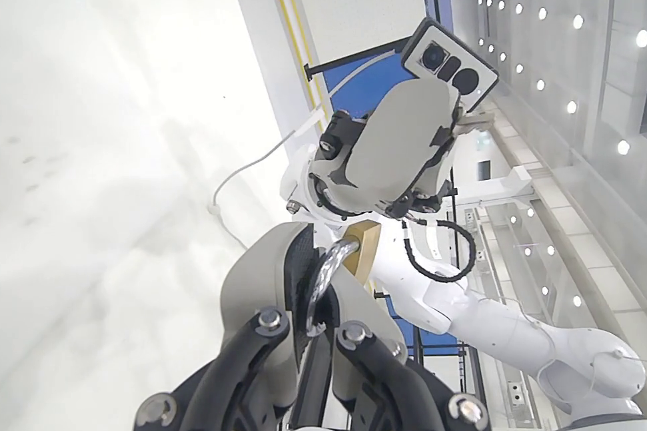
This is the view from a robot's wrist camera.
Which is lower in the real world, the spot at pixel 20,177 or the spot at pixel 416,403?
The spot at pixel 20,177 is lower.
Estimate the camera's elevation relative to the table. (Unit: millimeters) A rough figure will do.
It's 239mm up.
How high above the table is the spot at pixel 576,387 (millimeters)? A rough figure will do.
It's 468mm up.
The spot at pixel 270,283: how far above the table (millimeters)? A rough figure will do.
It's 194mm up.
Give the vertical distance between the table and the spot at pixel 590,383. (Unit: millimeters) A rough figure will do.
It's 483mm up.
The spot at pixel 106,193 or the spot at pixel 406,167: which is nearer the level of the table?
It's the spot at pixel 106,193.
